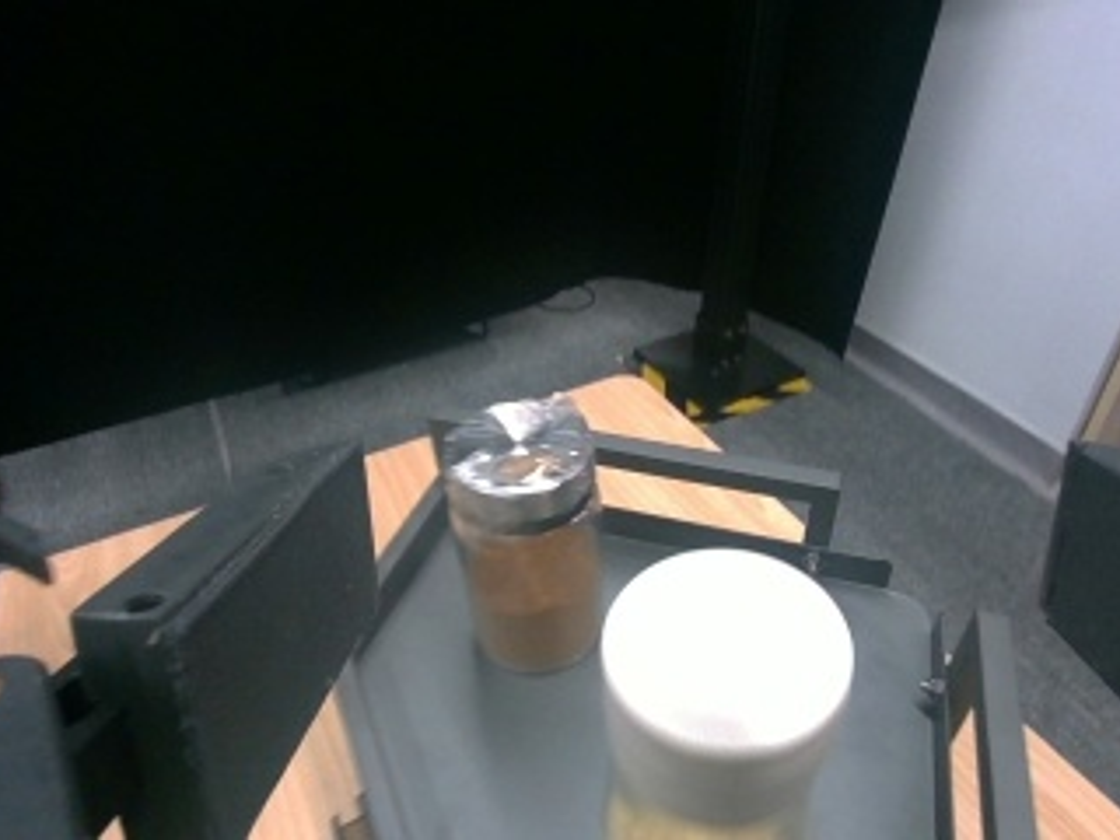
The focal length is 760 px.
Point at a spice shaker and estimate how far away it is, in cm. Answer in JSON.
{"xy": [519, 449], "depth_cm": 29.8}
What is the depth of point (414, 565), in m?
0.387
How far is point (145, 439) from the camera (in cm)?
152.7
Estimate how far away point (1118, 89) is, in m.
1.268
